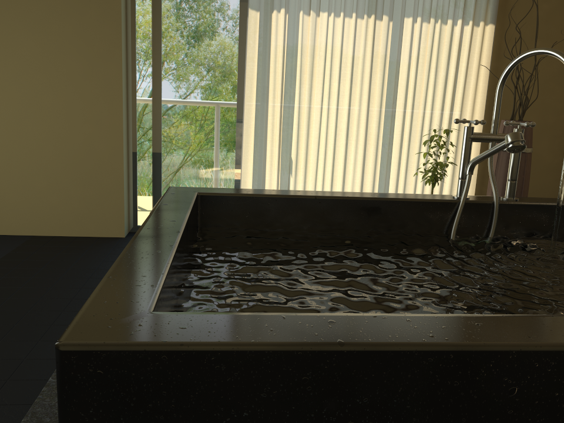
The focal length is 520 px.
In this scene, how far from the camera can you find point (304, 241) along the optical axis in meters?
1.48

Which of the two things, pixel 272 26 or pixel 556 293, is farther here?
pixel 272 26

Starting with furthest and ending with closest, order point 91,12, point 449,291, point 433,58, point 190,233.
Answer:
1. point 433,58
2. point 91,12
3. point 190,233
4. point 449,291

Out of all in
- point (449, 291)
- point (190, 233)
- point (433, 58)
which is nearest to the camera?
point (449, 291)

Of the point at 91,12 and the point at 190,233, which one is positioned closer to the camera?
the point at 190,233

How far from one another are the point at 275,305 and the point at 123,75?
3.01 meters

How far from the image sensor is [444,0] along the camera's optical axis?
3595 mm

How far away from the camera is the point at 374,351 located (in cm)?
62

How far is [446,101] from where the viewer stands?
3.74 m

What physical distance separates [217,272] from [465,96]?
3103mm

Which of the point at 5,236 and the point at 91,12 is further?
the point at 5,236

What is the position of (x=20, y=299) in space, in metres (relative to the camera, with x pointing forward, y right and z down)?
(2.58, -1.30, 0.44)

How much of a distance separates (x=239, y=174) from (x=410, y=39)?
61.4 inches

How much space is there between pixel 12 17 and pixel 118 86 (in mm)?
789

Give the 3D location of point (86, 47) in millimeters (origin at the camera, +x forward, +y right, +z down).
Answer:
(3490, -1314, -1104)

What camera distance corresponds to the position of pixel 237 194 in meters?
1.55

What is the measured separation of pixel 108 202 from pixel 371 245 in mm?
2702

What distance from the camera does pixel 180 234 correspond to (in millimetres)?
1068

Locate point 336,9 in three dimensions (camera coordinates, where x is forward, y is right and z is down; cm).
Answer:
(354, 37, -138)

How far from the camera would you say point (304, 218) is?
5.20ft

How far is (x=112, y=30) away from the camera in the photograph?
3481 millimetres

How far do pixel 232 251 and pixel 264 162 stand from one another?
94.6 inches

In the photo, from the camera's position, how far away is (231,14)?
369cm
